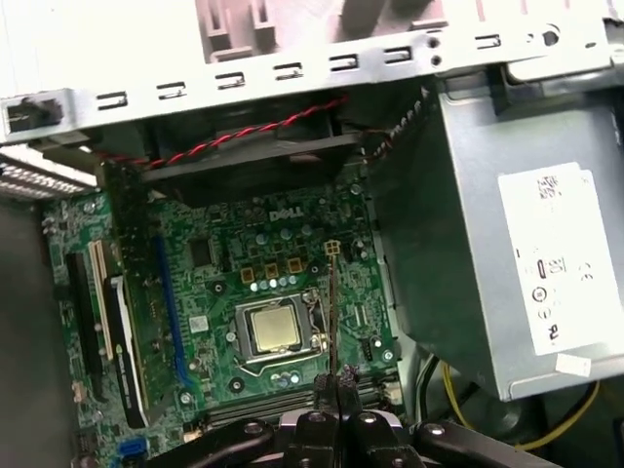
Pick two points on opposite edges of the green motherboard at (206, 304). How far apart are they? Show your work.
True span ≈ 24.7 cm
Opposite edges: (63, 326), (384, 279)
Span in the image = √((384 - 63)² + (326 - 279)²) = 324 px
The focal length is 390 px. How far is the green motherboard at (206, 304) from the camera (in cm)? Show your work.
Distance = focal length · true span / span in the image = 390 · 24.7 / 324 = 29.7 cm
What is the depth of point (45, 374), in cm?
26.2
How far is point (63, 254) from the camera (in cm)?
28.8
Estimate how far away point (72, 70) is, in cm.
30.8
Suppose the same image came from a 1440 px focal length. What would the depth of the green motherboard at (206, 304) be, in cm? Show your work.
Distance = focal length · true span / span in the image = 1440 · 24.7 / 324 = 109.8 cm
